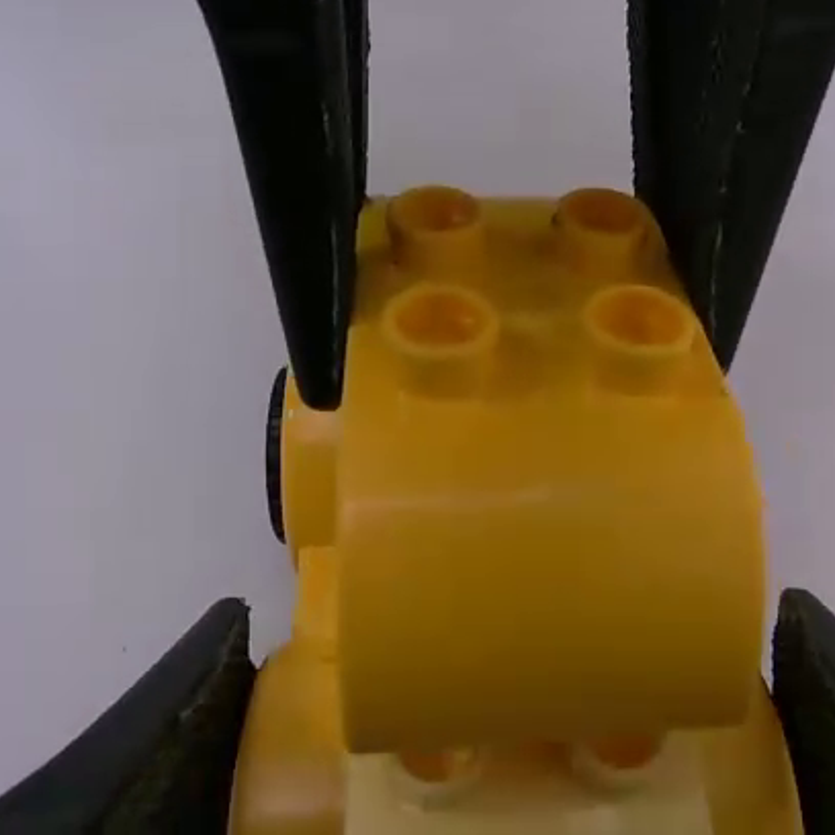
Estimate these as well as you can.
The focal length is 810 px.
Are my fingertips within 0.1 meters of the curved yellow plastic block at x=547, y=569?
Yes
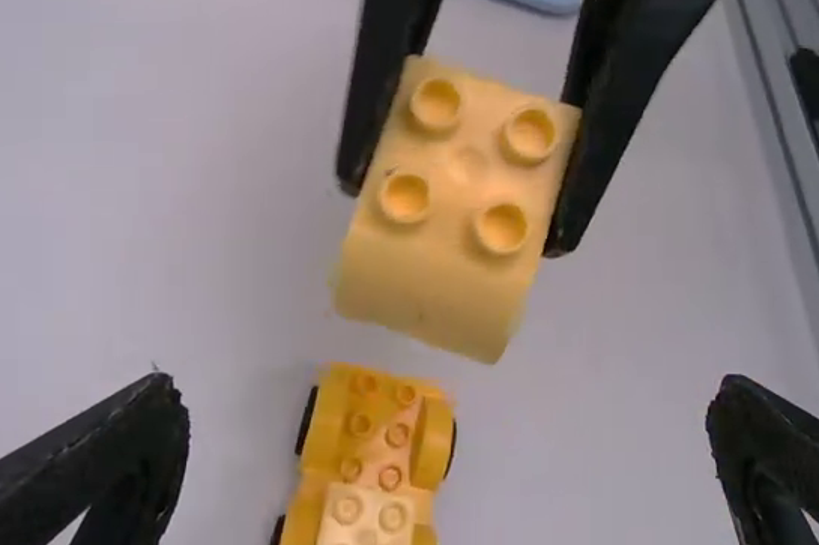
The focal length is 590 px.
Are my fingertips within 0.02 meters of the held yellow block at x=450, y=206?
No
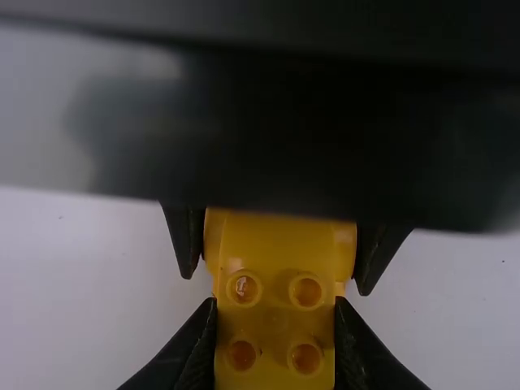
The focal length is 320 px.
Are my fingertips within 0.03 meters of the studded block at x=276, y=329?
Yes
